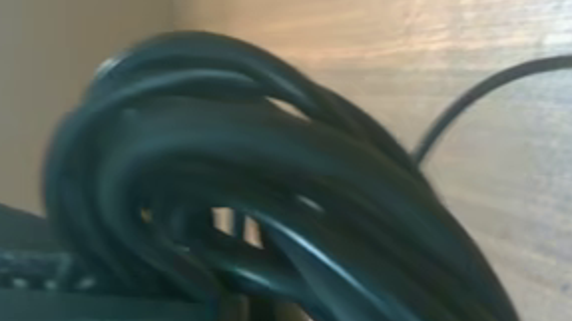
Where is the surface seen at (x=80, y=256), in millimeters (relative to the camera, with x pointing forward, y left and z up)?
(108, 34, -15)

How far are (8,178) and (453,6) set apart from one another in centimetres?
71.3

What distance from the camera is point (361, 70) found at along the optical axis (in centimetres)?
42.0

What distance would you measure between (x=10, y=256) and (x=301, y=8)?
0.426 metres

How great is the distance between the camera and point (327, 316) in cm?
9.4

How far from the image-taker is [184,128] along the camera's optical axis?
9.7 cm

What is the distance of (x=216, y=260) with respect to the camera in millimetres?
105

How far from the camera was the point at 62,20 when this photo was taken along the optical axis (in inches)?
33.80

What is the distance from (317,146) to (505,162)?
223 mm

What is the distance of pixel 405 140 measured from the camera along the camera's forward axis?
37.3 cm

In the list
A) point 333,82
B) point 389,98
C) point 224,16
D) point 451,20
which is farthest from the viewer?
point 224,16

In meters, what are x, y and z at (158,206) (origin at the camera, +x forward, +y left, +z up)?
(0.102, 0.020, -0.007)

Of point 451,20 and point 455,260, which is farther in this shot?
point 451,20

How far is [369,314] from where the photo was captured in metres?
0.090

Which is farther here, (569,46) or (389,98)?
(389,98)

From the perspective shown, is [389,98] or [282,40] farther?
[282,40]

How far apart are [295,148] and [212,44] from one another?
2.4 centimetres

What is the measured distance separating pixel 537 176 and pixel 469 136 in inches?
1.88

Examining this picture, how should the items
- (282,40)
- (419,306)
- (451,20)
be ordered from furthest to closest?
(282,40) → (451,20) → (419,306)

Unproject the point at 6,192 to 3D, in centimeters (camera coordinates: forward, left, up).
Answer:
(86.8, 37.7, -4.2)

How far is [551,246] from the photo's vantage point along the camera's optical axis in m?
0.275

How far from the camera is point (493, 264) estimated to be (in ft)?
1.005

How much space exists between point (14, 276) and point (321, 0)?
39.9 centimetres
